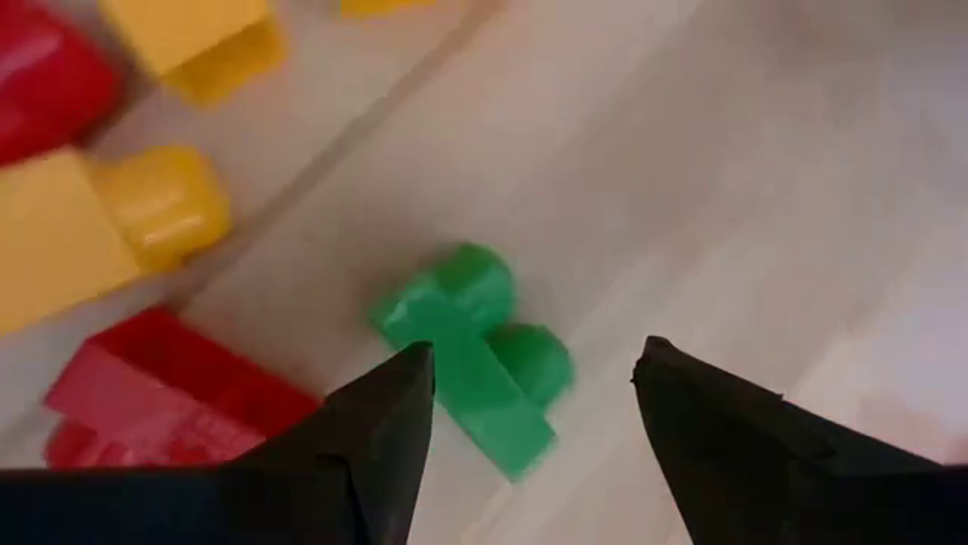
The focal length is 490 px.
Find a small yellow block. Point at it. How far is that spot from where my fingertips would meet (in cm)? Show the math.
Where the fingertips would meet: pixel (533, 358), depth ~ 10.9 cm
Small yellow block: pixel (206, 44), depth ~ 11.1 cm
Ahead = object depth - fingertip depth = 11.1 - 10.9 = 0.2 cm
Right of the fingertips ~ -7.4 cm
Down from the fingertips ~ -7.1 cm
Straight-line distance = sqrt(ahead**2 + right**2 + down**2) = sqrt(0.2**2 + (-7.4)**2 + (-7.1)**2) = 10.3 cm
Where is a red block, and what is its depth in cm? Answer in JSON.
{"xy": [167, 401], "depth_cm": 11.4}
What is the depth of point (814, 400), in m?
0.210
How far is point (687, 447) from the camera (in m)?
0.079
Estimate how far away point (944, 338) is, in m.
0.228
